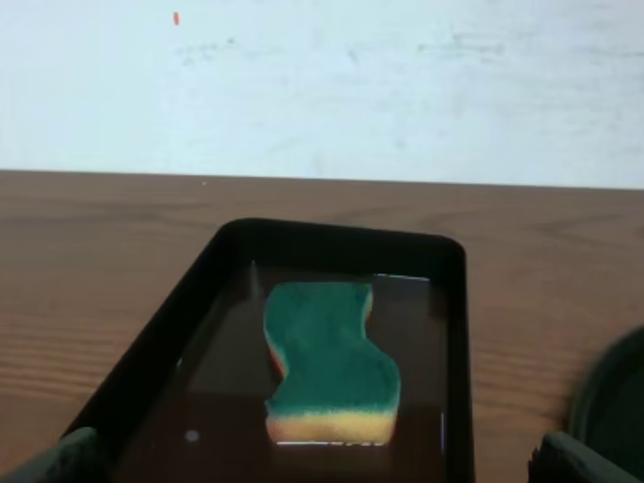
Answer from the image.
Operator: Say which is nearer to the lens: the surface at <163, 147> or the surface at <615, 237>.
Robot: the surface at <615, 237>
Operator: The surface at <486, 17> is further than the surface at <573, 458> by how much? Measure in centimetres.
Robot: approx. 43.7 centimetres
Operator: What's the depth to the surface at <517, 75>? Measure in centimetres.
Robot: approx. 54.4 centimetres
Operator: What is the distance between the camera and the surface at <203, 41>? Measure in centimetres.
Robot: approx. 55.6 centimetres
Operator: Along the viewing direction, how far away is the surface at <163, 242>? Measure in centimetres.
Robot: approx. 49.9 centimetres
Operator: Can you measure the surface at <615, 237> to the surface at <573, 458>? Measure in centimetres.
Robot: approx. 48.1 centimetres
